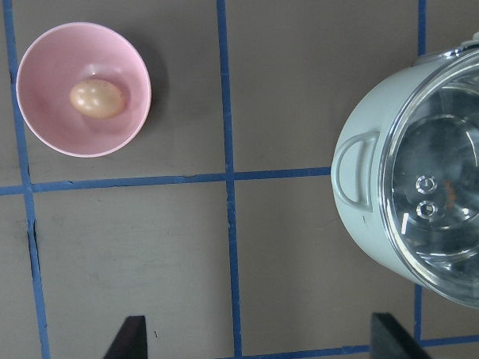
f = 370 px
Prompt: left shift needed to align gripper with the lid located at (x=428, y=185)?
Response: Nope.

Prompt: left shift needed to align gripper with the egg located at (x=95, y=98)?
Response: Yep.

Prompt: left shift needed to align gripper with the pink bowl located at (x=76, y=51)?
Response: Yep.

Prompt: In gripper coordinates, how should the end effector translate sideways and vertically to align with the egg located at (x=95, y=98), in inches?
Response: 6.2 to the left, then 5.3 up

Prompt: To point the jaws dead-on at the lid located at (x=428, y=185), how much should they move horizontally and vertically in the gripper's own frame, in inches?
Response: 8.7 to the right, then 1.4 up

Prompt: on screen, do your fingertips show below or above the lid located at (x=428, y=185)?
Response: Below.

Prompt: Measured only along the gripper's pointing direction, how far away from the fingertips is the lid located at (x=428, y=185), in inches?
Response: 10.7

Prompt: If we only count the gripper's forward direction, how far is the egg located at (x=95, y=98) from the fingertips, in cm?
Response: 26.1

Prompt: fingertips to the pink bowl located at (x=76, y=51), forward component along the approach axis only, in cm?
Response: 25.4

